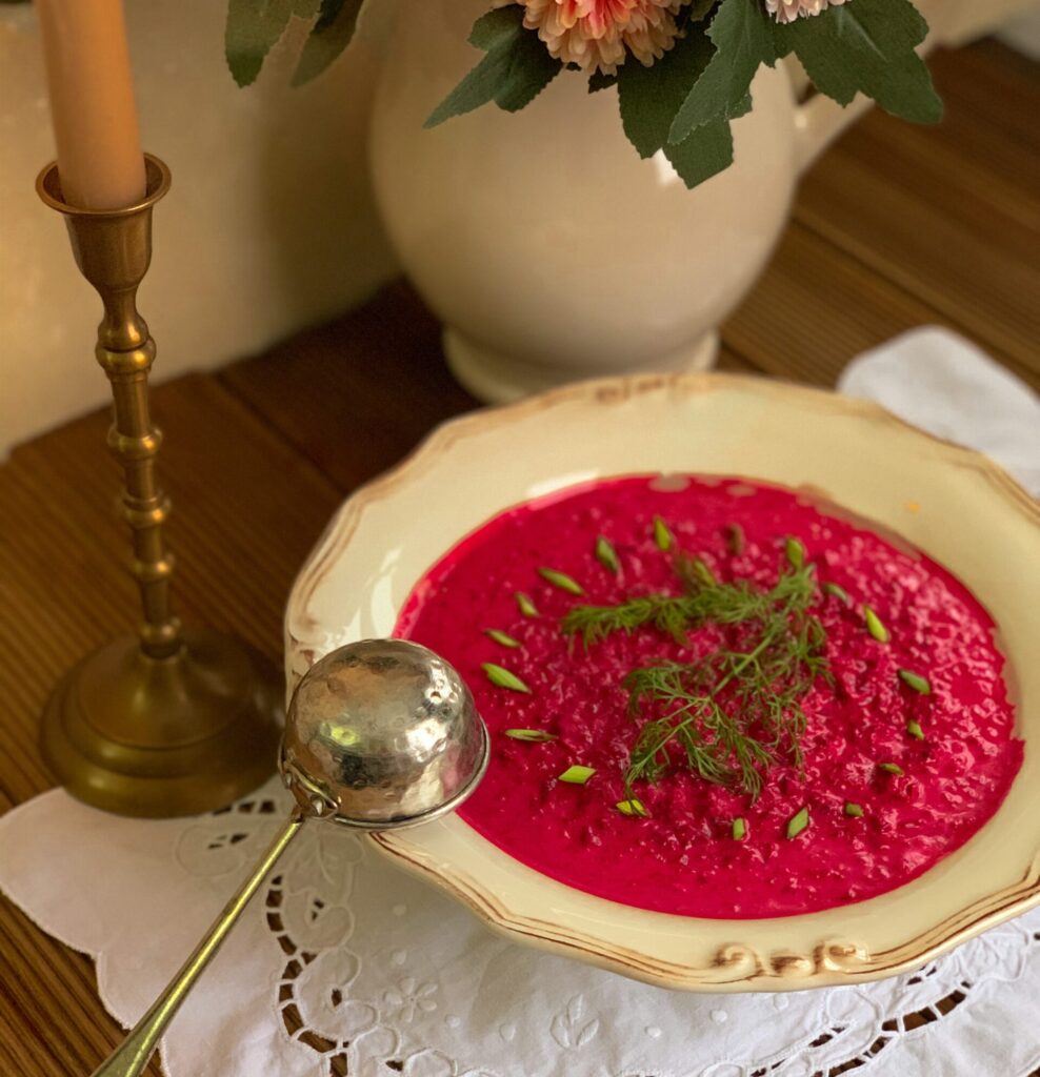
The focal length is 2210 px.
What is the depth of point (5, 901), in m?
0.586
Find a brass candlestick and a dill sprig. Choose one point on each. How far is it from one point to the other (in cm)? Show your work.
Brass candlestick: pixel (166, 672), depth: about 60.8 cm
Dill sprig: pixel (722, 684), depth: about 57.9 cm
Gap across the image: about 15.0 cm
Depth gap = 60.8 - 57.9 = 2.9 cm
Distance = sqrt(gap across the image^2 + depth gap^2) = sqrt(15.0^2 + 2.9^2) = 15.3 cm
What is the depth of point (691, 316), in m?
0.667
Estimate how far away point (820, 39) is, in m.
0.569
